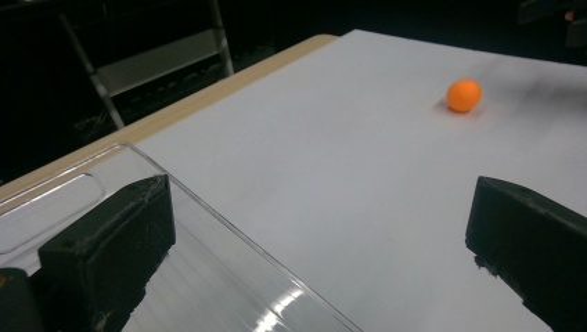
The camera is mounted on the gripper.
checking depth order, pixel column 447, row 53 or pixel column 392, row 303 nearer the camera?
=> pixel column 392, row 303
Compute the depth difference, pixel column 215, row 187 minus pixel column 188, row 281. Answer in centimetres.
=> around 8.7 cm
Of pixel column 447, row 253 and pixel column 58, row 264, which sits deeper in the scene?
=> pixel column 447, row 253
